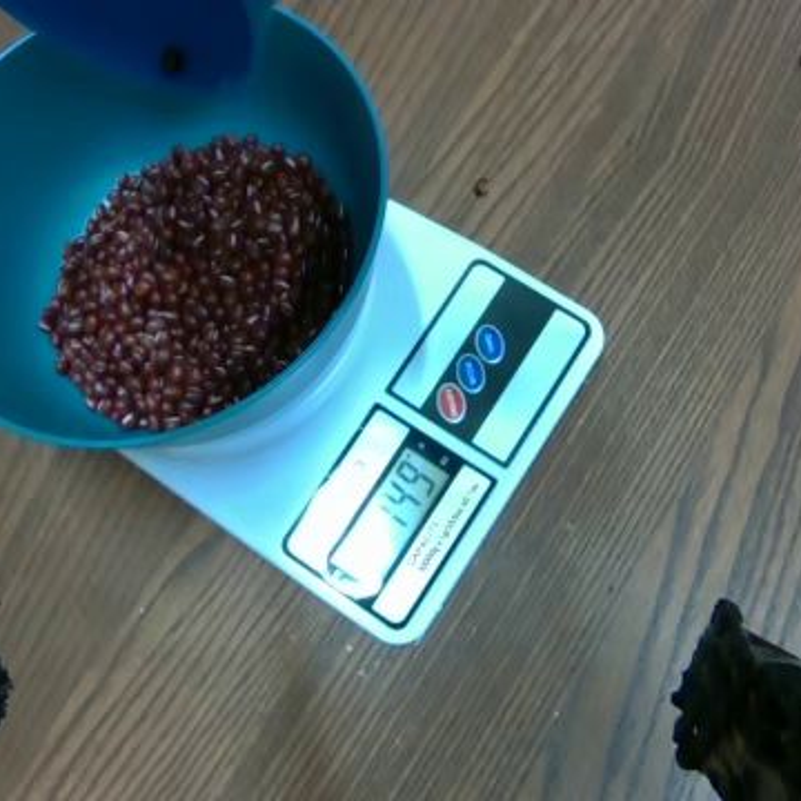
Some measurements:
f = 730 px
**Question:** What's the distance from the claw tips to the blue bowl seen at column 54, row 125? No need to be exact. Write numbers in words.
**Answer:** Twenty-six centimetres.

**Question:** In gripper-forward terms, how far away is the white scale seen at column 361, row 486 from the tips? No need to be exact. Write numbers in words.
**Answer:** Sixteen centimetres.

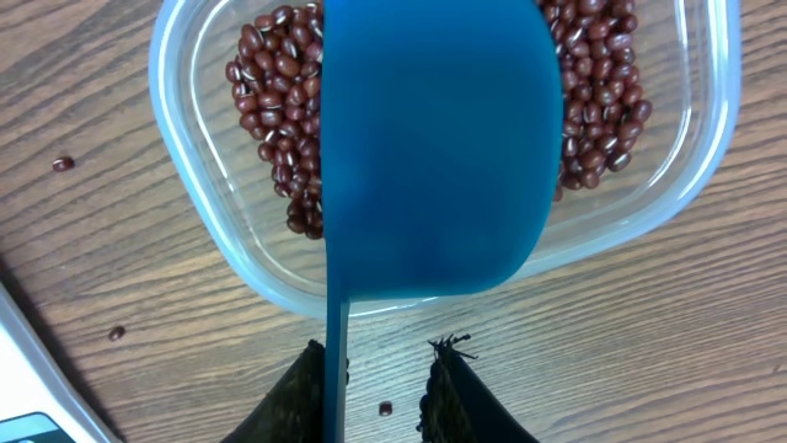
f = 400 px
**Question:** What's the distance from the claw tips to the bowl seen at column 686, row 36? No need to be exact. Write numbers in words.
**Answer:** Nineteen centimetres.

**Question:** In gripper-forward terms, how far away is the scoop seen at column 444, row 100 from the tips? No need to be exact. Write numbers in words.
**Answer:** Five centimetres.

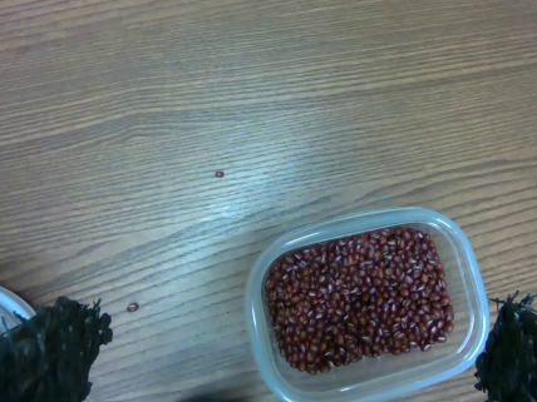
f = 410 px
**Question:** What's the distance from the claw tips to the bowl seen at column 378, row 378? No need to be exact. Write numbers in words.
**Answer:** Twenty-one centimetres.

